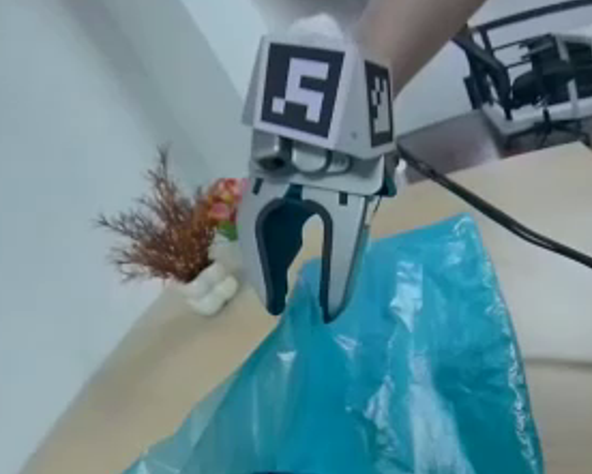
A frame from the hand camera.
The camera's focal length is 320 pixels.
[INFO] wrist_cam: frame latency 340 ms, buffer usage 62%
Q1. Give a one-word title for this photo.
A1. Gripper

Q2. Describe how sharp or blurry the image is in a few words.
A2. somewhat soft and blurry

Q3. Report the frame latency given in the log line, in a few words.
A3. 340 ms

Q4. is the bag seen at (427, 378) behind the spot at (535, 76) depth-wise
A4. No

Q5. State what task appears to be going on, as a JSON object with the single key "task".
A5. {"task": "handling a blue plastic bag with a gripper"}

